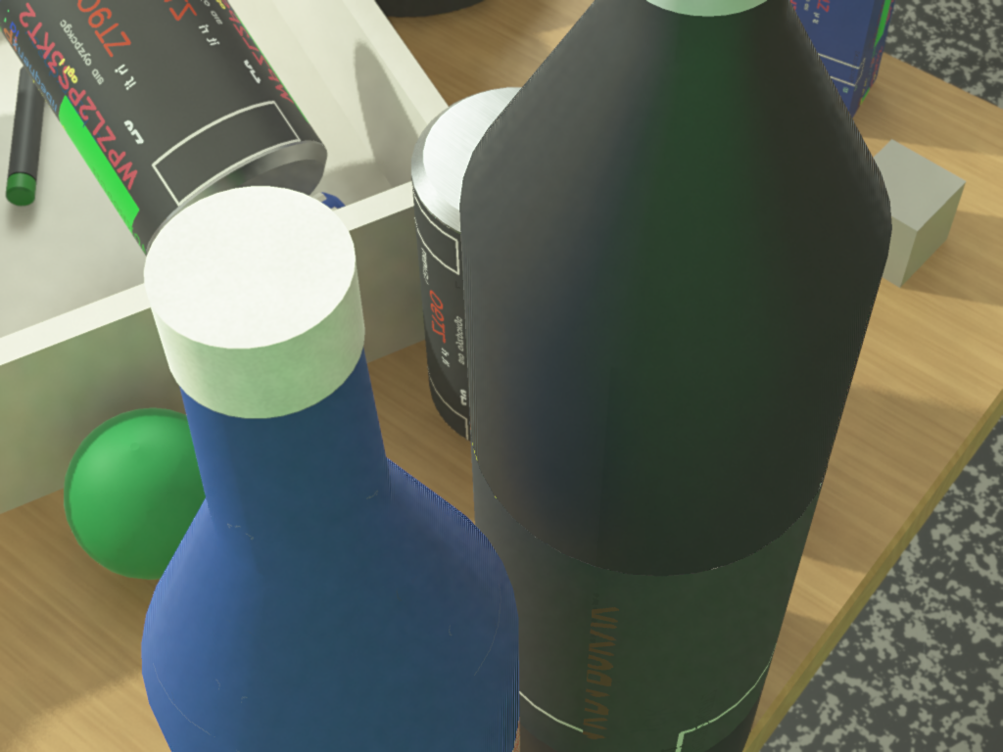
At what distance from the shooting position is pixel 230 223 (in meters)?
0.23

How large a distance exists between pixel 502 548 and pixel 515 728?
2.32 inches

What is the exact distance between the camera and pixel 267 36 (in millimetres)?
689

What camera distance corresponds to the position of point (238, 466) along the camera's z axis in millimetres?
242

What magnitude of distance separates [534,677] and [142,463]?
0.15 metres

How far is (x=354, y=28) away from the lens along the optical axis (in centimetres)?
59.5

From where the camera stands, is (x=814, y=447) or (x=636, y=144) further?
(x=814, y=447)

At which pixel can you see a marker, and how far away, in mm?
(24, 142), 637 mm

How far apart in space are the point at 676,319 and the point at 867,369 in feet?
1.02

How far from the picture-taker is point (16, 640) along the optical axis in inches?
20.57

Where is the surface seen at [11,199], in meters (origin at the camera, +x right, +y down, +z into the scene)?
(-0.195, -0.070, 0.627)

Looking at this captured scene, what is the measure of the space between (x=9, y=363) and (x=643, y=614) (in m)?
0.23

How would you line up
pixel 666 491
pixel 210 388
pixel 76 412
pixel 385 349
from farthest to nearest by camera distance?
1. pixel 385 349
2. pixel 76 412
3. pixel 666 491
4. pixel 210 388

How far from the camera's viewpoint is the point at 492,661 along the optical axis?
0.998ft

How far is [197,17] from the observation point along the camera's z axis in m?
0.54

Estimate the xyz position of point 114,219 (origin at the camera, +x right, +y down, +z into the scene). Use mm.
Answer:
(-154, -62, 627)

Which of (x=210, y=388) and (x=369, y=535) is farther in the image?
(x=369, y=535)

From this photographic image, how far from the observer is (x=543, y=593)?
384 mm
